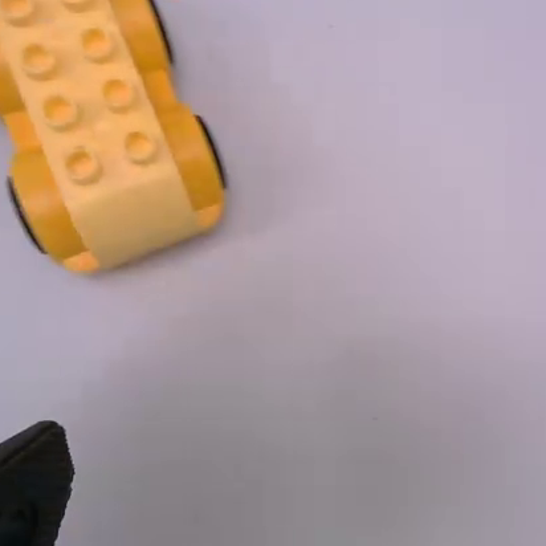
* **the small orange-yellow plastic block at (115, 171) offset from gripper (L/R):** 5.5 centimetres left.
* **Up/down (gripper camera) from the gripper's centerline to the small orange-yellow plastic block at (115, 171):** Up.
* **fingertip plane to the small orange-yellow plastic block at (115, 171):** 6.6 centimetres.
